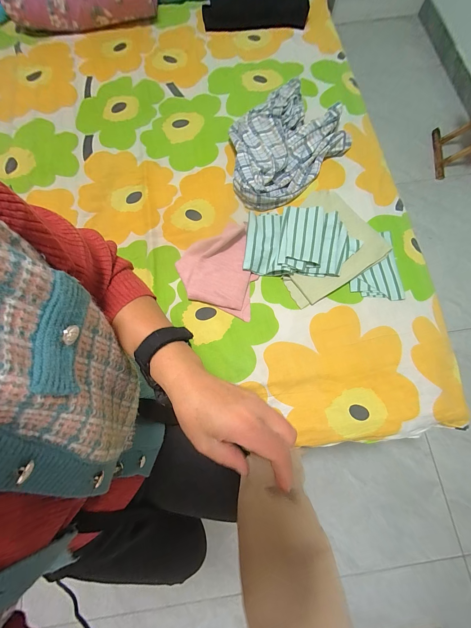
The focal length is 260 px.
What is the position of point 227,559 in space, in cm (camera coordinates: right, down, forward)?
(-3.1, 94.3, 98.1)

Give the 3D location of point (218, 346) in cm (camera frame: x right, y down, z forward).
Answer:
(-4.2, 7.8, 62.0)

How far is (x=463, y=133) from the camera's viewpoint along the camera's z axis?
133.9cm

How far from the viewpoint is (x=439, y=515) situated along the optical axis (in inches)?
39.60

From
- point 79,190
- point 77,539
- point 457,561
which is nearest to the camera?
point 77,539

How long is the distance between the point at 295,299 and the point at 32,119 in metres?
1.00

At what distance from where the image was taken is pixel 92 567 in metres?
0.44

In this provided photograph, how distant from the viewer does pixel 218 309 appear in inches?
25.37

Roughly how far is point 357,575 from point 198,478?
1.00 metres

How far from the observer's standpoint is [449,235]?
50.99 inches

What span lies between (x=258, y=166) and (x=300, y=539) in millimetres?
751

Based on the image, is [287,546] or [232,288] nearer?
[287,546]

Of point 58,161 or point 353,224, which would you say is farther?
point 58,161

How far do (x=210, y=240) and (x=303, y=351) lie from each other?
0.37 metres

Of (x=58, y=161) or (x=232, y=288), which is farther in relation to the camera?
(x=58, y=161)

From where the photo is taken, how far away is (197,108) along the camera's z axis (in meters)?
0.83

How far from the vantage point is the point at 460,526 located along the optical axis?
0.99 m

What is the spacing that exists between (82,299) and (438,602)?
60.88 inches

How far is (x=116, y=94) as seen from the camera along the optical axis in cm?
86.2

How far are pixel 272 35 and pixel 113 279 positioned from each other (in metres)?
1.10

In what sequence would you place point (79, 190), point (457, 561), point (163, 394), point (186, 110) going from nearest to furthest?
point (163, 394) < point (79, 190) < point (186, 110) < point (457, 561)

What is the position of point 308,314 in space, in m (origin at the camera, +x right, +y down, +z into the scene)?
(0.183, 0.000, 0.637)

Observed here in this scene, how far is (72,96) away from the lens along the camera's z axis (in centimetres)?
91.9
